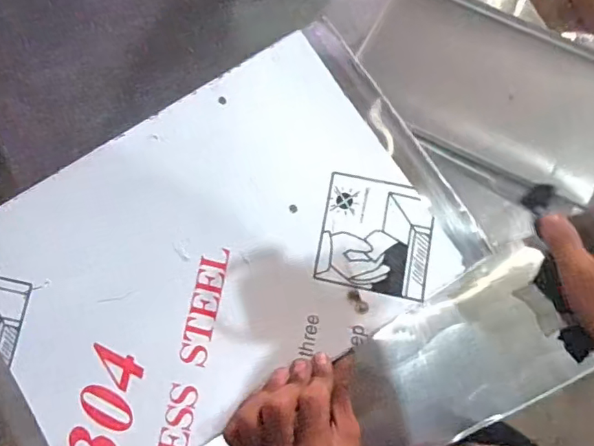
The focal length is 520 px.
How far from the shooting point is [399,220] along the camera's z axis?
438 millimetres

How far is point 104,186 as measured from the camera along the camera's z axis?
427 millimetres

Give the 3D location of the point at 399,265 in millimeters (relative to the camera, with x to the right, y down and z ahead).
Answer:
(81, 35, 429)

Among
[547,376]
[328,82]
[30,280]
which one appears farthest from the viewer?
[547,376]

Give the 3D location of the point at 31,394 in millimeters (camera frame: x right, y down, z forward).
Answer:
(-210, 135, 390)

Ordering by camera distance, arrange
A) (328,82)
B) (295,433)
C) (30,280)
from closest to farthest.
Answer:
(295,433)
(30,280)
(328,82)

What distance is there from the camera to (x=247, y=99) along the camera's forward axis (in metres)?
0.455

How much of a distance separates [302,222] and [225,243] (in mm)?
66

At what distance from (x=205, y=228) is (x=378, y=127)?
0.560 feet

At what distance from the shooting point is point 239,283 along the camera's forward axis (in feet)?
1.381

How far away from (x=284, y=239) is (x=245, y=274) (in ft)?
0.141

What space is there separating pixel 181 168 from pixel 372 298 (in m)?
0.191

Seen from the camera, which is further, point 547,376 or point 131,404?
point 547,376

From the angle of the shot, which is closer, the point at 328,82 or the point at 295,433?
the point at 295,433

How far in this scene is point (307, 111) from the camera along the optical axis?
1.502ft

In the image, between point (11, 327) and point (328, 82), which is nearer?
point (11, 327)

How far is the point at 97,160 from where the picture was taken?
0.427m

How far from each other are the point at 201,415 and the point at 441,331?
383 millimetres

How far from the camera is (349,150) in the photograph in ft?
1.480

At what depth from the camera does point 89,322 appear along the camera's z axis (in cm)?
40.7

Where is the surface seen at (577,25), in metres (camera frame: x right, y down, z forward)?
(0.797, -0.563, 1.609)

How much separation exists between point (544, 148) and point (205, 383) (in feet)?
1.920

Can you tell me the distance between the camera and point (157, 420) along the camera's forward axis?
0.391 meters
